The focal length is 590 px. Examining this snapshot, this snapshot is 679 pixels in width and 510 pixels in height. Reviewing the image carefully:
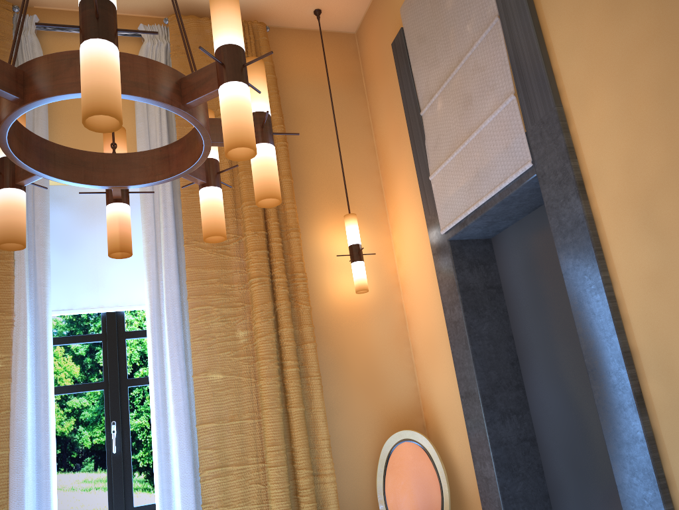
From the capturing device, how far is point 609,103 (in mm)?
2251

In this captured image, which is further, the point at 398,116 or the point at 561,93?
the point at 398,116

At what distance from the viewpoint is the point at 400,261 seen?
4.11 m

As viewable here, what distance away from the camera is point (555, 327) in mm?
2989

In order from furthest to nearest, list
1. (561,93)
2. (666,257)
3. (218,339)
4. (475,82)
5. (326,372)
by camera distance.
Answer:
(326,372)
(218,339)
(475,82)
(561,93)
(666,257)

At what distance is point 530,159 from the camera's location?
2635 millimetres

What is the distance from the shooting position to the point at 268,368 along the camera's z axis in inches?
136

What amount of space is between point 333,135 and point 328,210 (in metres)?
0.60

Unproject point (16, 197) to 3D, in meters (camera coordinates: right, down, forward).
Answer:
(-1.10, -0.24, 2.00)

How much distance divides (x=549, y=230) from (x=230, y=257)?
188cm

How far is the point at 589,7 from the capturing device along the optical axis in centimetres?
232

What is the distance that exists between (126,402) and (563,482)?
2539 mm

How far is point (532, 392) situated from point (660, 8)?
1.95 meters

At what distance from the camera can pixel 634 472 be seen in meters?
2.18

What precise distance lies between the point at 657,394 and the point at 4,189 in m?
2.39

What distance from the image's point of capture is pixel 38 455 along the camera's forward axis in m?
3.10

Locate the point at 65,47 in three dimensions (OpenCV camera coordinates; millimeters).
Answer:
(-1822, -1462, 3915)

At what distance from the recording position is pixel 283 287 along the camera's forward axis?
11.9 ft

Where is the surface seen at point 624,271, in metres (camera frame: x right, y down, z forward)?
(1.08, 0.01, 2.23)

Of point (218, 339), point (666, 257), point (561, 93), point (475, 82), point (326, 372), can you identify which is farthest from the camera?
point (326, 372)

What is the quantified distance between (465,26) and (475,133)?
0.59 metres

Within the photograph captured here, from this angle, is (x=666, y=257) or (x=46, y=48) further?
(x=46, y=48)

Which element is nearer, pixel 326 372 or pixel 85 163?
pixel 85 163
